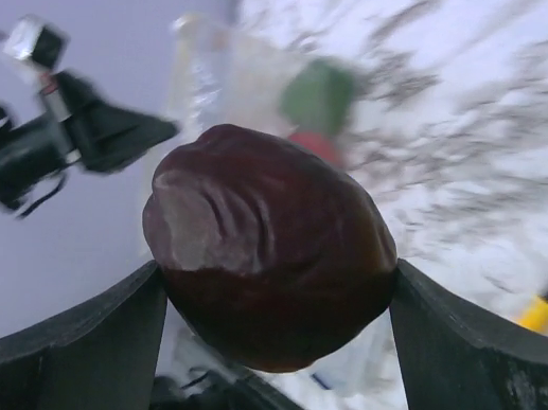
Planning a pinch grasp: is the dark brown toy food narrower than the 5 centimetres finger gap?
Answer: no
What is the distance between the camera and the dark brown toy food?
Answer: approx. 11.2 centimetres
